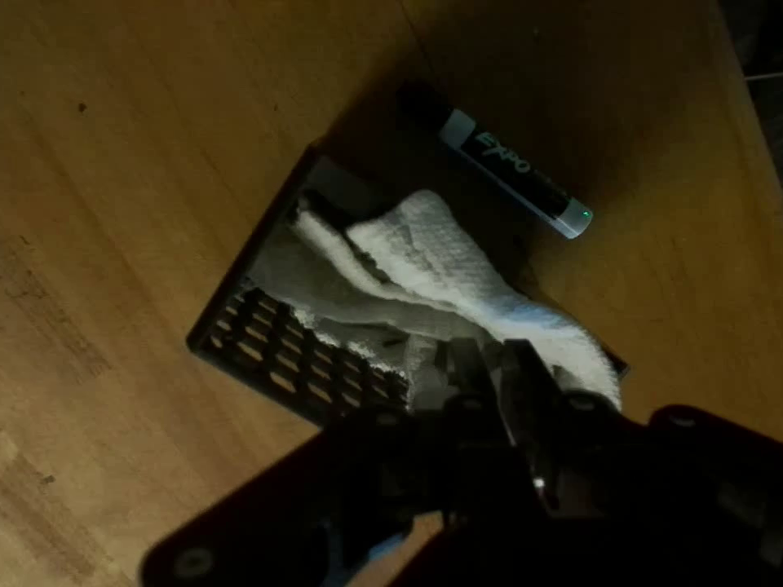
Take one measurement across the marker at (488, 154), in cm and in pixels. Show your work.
True size ≈ 12.0 cm
Opposite edges: (401, 87), (585, 228)
Size in pixels = √((585 - 401)² + (228 - 87)²) = 232 px
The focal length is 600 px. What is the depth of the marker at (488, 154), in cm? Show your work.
Distance = focal length · true size / size in pixels = 600 · 12.0 / 232 = 31.0 cm
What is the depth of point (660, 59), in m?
0.31
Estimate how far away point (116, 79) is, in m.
0.30
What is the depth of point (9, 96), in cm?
29.4
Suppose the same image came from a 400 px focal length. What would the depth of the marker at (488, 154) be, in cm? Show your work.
Distance = focal length · true size / size in pixels = 400 · 12.0 / 232 = 20.7 cm
